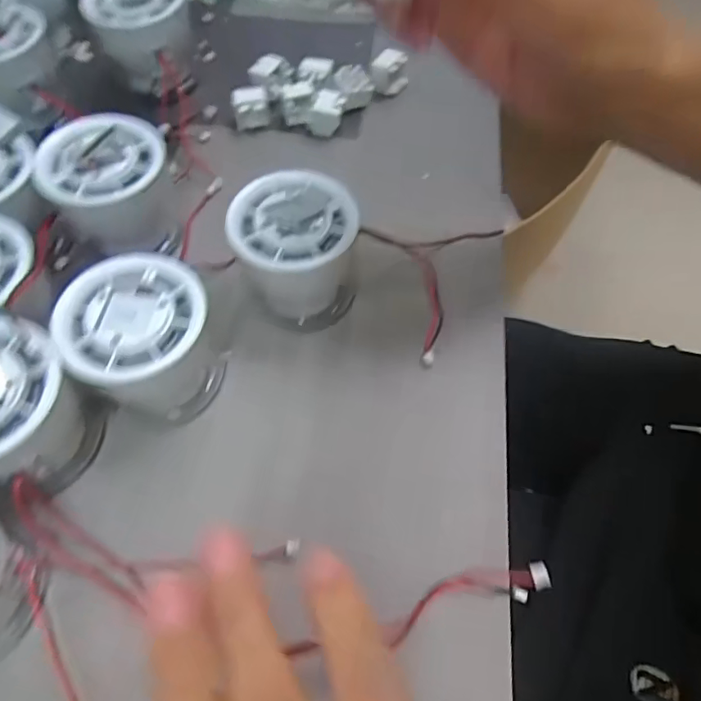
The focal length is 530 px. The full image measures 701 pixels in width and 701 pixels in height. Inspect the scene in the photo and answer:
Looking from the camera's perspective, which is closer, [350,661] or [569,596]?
[350,661]

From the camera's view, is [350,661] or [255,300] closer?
[350,661]

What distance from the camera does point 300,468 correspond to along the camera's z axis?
24.5 cm

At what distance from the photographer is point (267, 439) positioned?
0.249 metres

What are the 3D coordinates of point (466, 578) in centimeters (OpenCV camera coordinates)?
(4.6, 9.1, 21.3)

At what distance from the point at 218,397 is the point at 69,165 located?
12.8 centimetres

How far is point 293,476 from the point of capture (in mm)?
243

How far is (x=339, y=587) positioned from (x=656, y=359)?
1.541 feet

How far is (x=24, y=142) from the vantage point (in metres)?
0.257

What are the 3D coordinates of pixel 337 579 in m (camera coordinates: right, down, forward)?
(-0.004, 0.065, 0.152)

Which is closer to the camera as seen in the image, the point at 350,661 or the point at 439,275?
the point at 350,661

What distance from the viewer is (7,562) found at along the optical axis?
0.599ft

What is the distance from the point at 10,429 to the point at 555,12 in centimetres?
23.1

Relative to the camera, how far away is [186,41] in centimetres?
34.3

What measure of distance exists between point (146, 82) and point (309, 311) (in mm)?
207

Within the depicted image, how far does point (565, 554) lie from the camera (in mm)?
409

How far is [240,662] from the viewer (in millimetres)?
124

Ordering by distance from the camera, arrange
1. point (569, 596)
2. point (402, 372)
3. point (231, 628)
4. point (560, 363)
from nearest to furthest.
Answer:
point (231, 628) < point (402, 372) < point (569, 596) < point (560, 363)

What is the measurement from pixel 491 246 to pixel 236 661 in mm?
235

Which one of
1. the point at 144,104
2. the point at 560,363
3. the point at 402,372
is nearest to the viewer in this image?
the point at 402,372

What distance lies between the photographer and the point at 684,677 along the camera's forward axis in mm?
331

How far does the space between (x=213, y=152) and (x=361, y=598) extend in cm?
29.7

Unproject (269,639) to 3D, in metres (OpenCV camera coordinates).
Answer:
(-0.020, 0.069, 0.128)
